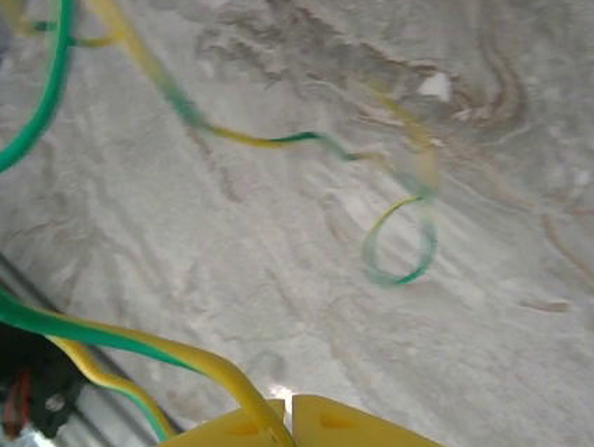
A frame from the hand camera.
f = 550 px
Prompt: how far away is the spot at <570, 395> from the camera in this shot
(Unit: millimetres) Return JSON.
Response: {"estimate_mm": 282}

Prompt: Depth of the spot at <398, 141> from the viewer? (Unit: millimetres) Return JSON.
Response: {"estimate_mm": 357}

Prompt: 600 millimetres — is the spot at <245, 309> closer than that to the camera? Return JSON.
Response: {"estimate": true}

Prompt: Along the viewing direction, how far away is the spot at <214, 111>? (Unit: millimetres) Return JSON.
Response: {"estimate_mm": 445}

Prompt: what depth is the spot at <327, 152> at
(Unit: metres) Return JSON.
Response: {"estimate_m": 0.383}

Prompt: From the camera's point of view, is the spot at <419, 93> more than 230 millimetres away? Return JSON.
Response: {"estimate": true}

